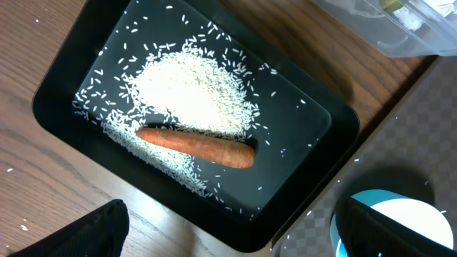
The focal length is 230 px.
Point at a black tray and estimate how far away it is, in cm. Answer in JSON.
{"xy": [318, 123], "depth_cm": 25.8}
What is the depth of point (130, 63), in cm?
24.3
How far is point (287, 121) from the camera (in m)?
0.257
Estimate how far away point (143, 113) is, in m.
0.253
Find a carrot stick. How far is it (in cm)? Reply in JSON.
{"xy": [230, 153], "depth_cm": 24.1}
